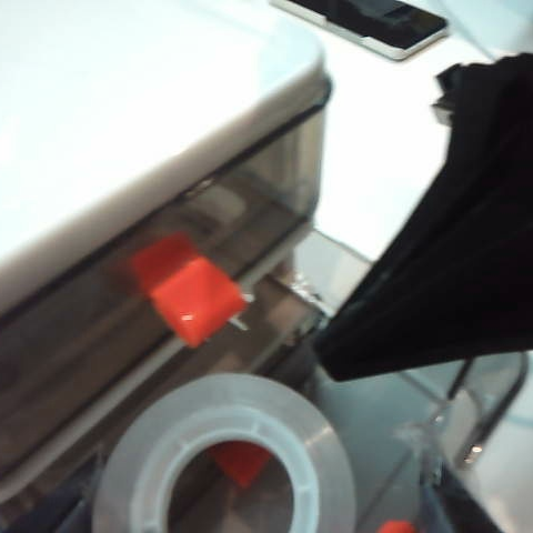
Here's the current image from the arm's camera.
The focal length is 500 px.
[request] Sideways move to line up with the phone at 391,28, please.
[reply] right: 73 mm
[request] what's the forward distance to the phone at 391,28 from the fingertips along the gripper's pointing direction
[reply] roughly 427 mm
